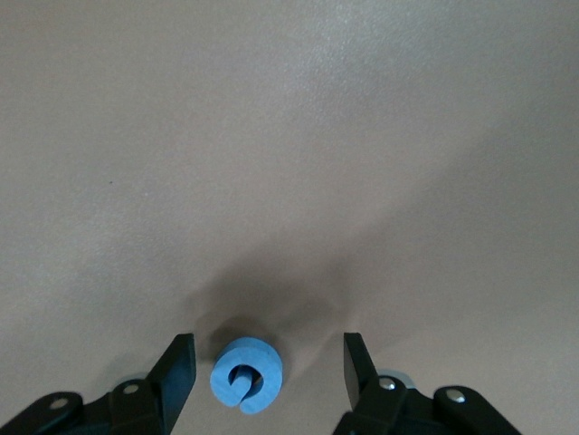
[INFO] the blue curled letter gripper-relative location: 0.9 centimeters to the left, 0.9 centimeters down, 0.9 centimeters back.
